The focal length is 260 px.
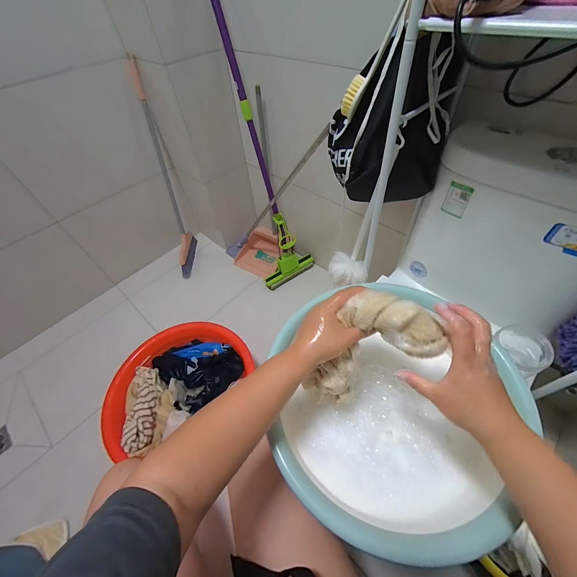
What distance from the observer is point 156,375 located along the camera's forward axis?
0.908 meters

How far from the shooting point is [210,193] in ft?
4.182

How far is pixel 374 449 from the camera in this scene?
40.2 cm

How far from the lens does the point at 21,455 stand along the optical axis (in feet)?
3.415

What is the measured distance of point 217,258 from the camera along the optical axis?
150.9 cm

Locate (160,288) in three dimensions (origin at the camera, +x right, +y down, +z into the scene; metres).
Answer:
(-0.669, 0.001, 1.383)

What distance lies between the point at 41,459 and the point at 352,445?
1285 mm

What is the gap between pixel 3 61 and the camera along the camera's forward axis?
96.0 centimetres

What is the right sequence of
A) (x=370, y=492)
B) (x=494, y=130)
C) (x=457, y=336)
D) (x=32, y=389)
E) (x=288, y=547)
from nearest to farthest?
(x=457, y=336), (x=370, y=492), (x=288, y=547), (x=494, y=130), (x=32, y=389)

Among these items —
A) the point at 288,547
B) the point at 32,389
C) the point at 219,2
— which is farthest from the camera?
the point at 32,389

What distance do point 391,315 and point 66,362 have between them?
4.700 feet

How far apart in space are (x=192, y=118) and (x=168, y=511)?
1.227 metres

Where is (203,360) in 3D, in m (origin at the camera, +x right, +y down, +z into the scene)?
(-0.295, 0.251, 0.919)

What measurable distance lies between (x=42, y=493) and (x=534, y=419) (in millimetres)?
1557

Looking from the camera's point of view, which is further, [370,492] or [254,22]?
[254,22]

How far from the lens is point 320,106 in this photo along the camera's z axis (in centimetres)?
101.0

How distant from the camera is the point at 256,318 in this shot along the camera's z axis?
1.310 meters

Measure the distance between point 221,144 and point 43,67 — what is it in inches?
29.19

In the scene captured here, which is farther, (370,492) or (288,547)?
(288,547)

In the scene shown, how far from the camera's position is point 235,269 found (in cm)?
158.2

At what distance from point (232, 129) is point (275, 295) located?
0.787m

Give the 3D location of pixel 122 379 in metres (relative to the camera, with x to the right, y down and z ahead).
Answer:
(-0.567, 0.310, 0.898)

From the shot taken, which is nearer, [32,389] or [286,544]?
[286,544]
